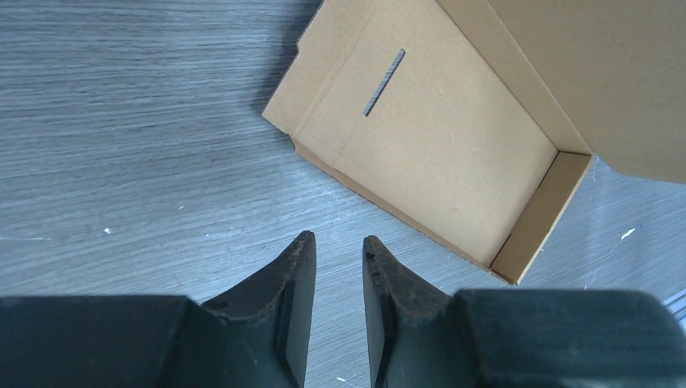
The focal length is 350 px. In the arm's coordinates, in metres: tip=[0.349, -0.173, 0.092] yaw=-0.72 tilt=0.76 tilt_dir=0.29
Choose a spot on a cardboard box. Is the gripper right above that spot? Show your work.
Cardboard box: pixel (535, 82)
Spot straight below the gripper: (281, 197)
Error right in the picture ≈ 0.182 m
Error up in the picture ≈ 0.072 m
Picture right, in the arm's axes = (cos(yaw), sin(yaw)) = (cos(-0.72), sin(-0.72)) = (0.752, -0.659)
Picture up, in the arm's axes = (-sin(yaw), cos(yaw)) = (0.659, 0.752)
Move = error right × picture right + error up × picture up = 0.182 × (0.752, -0.659) + 0.072 × (0.659, 0.752) = (0.184, -0.066) m
New position = tip + move = (0.349, -0.173) + (0.184, -0.066) = (0.533, -0.239) m
Distance to move = √(0.184² + (-0.066)²) = 0.195 m
Lined up (within 0.02 m)? 0.195 ≥ 0.02, so no
